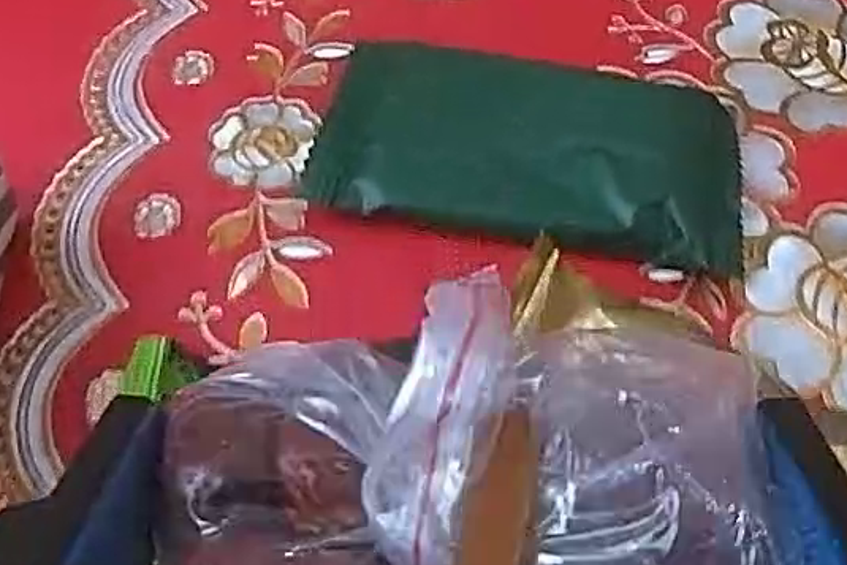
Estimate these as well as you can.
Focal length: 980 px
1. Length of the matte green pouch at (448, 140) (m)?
Best guess, 0.094 metres.
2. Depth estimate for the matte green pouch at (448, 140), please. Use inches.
The camera is 8.5 inches from the matte green pouch at (448, 140).
